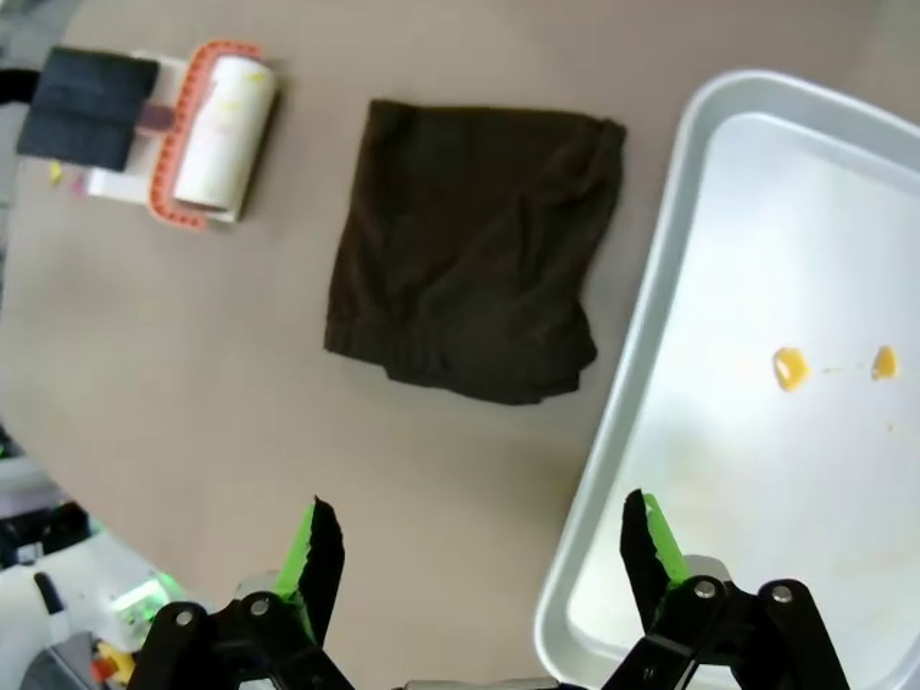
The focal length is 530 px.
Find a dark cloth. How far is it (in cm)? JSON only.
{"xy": [466, 268], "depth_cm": 28.3}
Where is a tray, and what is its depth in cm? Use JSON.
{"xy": [805, 230], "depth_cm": 23.3}
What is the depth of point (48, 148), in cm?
25.7
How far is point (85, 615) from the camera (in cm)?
48.1
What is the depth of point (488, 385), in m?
0.285
